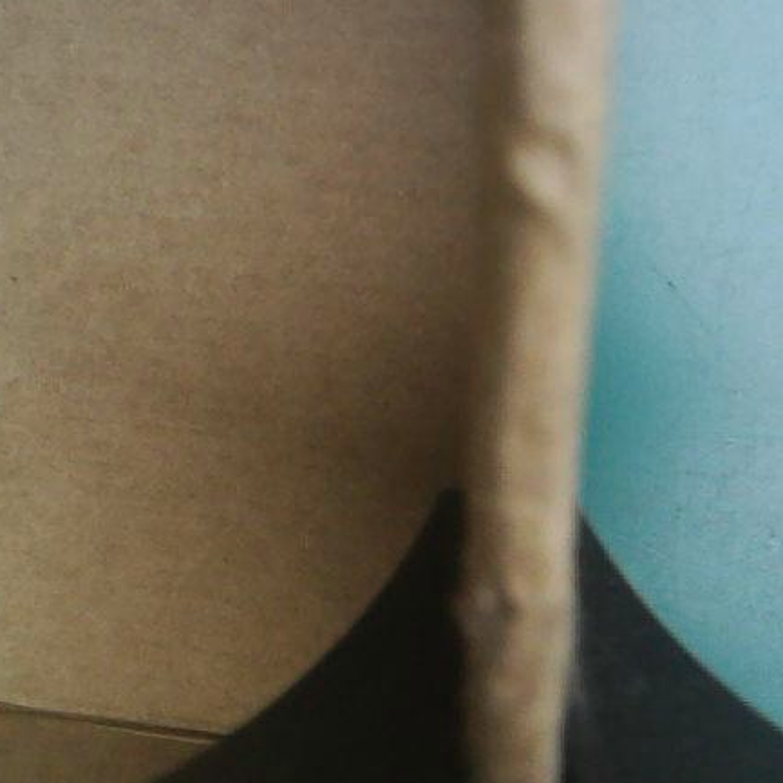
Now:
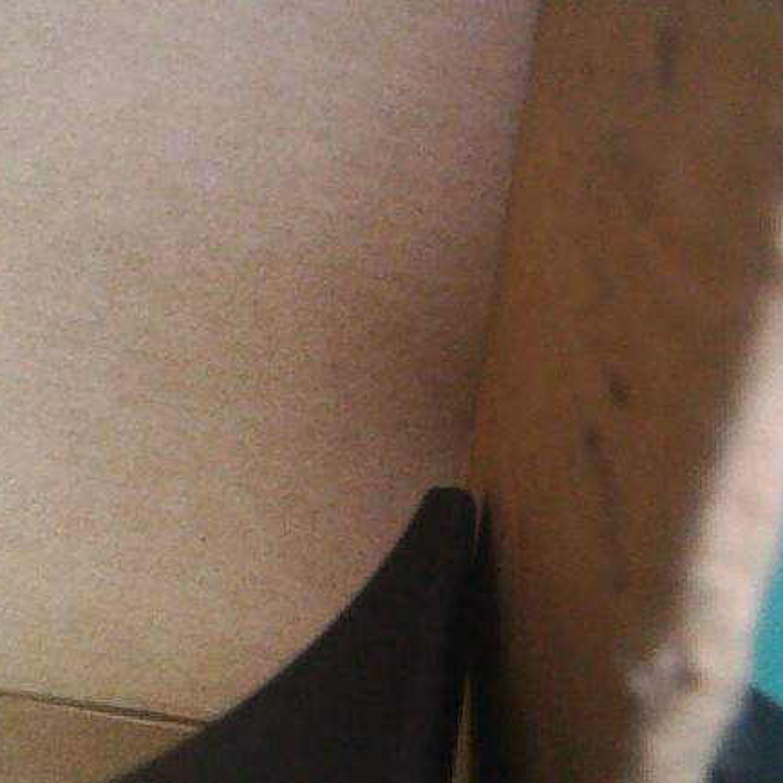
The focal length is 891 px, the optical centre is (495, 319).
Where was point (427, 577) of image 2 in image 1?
on the gripper
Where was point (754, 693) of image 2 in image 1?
on the gripper
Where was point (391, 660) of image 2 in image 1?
on the gripper
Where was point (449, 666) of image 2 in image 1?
on the gripper
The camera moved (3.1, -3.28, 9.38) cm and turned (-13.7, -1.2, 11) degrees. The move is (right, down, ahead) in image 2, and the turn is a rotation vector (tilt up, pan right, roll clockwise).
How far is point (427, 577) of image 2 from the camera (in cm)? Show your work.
In image 1: it moves with the camera, so can't triangulate
Depth by eye ≈ 9.3 cm
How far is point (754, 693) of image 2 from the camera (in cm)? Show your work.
In image 1: it moves with the camera, so can't triangulate
Depth by eye ≈ 7.5 cm
